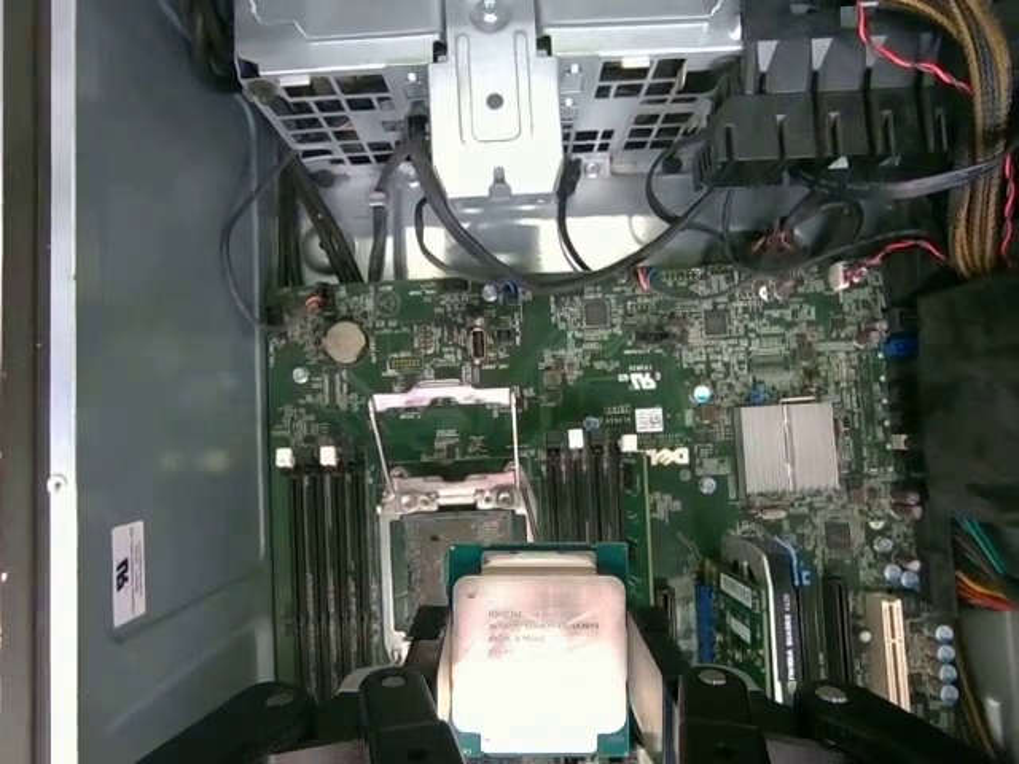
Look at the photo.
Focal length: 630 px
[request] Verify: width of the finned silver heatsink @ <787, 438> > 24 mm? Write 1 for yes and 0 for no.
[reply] 1
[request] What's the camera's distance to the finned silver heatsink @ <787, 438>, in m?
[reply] About 0.296 m.
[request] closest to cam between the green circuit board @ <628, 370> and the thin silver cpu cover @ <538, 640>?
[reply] The thin silver cpu cover sits closer.
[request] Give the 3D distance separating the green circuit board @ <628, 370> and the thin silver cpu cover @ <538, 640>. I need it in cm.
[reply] Just about 17.9 cm.
